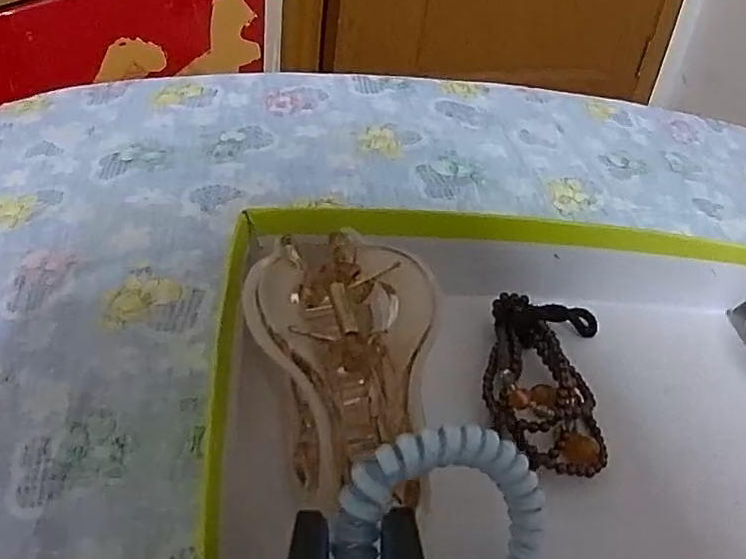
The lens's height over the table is 146 millimetres.
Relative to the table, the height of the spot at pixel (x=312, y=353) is 42 millimetres.
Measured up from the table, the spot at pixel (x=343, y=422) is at 36 millimetres.
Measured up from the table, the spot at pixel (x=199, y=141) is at 0 millimetres.
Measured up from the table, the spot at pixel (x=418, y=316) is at 44 millimetres.
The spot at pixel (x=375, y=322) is 41 millimetres above the table.
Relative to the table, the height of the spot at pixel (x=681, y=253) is 26 millimetres.
